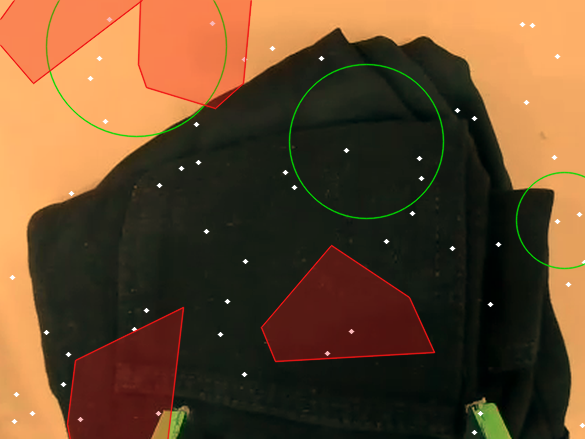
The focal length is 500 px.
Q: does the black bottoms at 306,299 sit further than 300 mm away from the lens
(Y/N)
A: N
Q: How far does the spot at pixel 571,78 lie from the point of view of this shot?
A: Approx. 208 mm
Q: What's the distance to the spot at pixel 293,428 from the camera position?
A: Approx. 157 mm
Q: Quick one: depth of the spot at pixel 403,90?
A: Approx. 175 mm
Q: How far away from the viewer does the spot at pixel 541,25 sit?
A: Approx. 204 mm
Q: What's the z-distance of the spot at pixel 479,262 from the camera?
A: Approx. 136 mm
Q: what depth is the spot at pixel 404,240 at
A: Approx. 140 mm
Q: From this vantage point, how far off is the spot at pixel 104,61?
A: Approx. 226 mm
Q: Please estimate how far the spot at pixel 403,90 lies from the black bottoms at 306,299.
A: Approx. 83 mm
